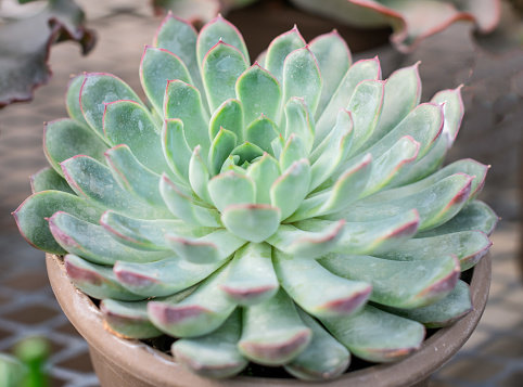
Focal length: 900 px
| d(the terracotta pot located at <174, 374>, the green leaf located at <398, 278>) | 8 cm |
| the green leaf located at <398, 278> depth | 28 cm |
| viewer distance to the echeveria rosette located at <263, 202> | 29 cm |
